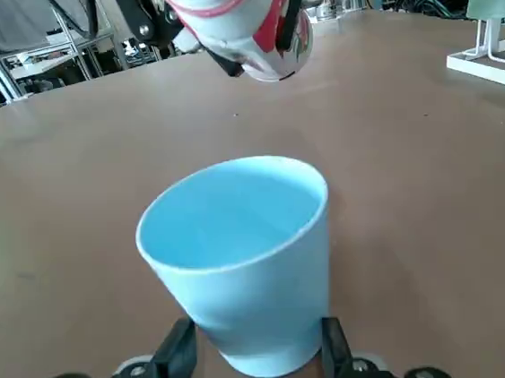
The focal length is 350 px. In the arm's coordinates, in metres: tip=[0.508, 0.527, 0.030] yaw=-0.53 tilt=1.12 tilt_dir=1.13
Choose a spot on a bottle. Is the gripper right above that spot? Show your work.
Bottle: at (248, 31)
Going straight down, the gripper lands at: (273, 361)
Gap right in the image: about 0.013 m (measured in the arm's xy plane; from this camera angle, the point appears left of the landing spot)
Gap up in the image: about 0.112 m
Image right, in the arm's axes = (cos(yaw), sin(yaw)) = (cos(-0.53), sin(-0.53)) = (0.863, -0.506)
Image up, in the arm's axes = (-sin(yaw), cos(yaw)) = (0.506, 0.863)
Move = gap right * image right + gap up * image up = 0.013 * (0.863, -0.506) + 0.112 * (0.506, 0.863) = (0.068, 0.090) m
Goal = tip + move = (0.508, 0.527) + (0.068, 0.090) = (0.576, 0.617) m
Distance to move = sqrt(0.068^2 + 0.090^2) = 0.113 m
Lined up (within 0.02 m)? 0.113 >= 0.02, so no
